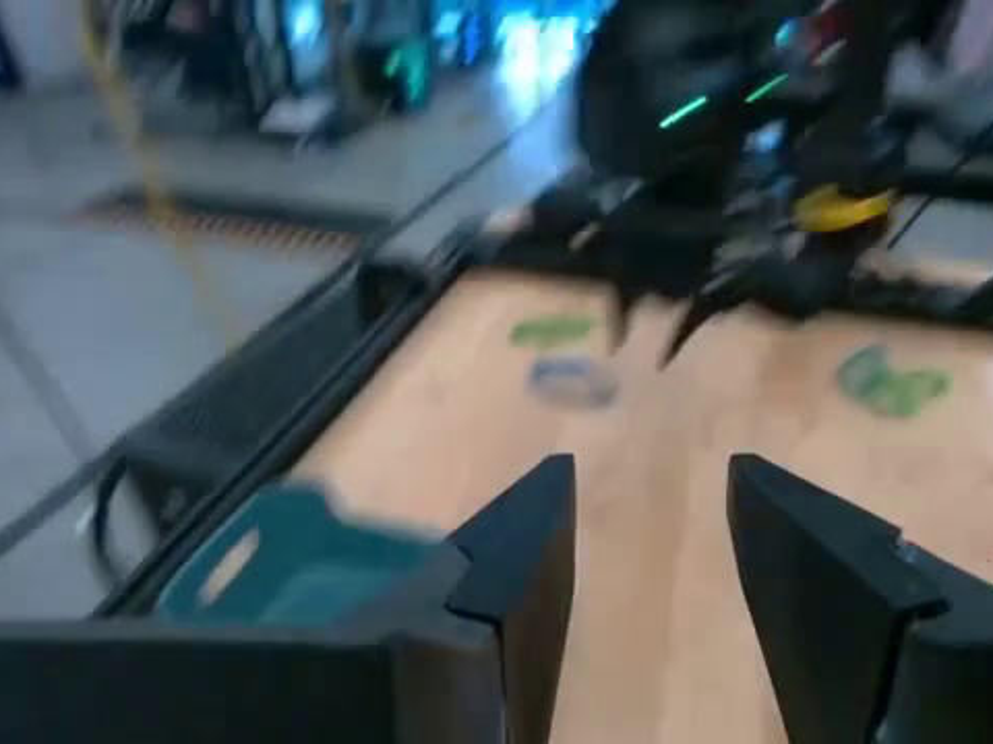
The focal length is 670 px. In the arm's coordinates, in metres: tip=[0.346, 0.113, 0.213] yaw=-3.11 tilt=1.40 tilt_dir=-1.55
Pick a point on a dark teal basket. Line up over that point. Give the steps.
Dark teal basket: at (290, 569)
Where the gripper would land: below the picture
Gap right in the picture ≈ -0.164 m
Gap up in the picture ≈ 0.164 m
Picture right, in the arm's axes = (cos(yaw), sin(yaw)) = (cos(-3.11), sin(-3.11)) = (-1.000, -0.032)
Picture up, in the arm's axes = (-sin(yaw), cos(yaw)) = (0.032, -1.000)
Move = gap right · picture right + gap up · picture up = -0.164 · (-1.000, -0.032) + 0.164 · (0.032, -1.000) = (0.169, -0.159) m
Goal = tip + move = (0.346, 0.113) + (0.169, -0.159) = (0.515, -0.046) m
Length of the move = √(0.169² + (-0.159)²) = 0.232 m
Lined up already (within 0.02 m)? 0.232 ≥ 0.02, so no
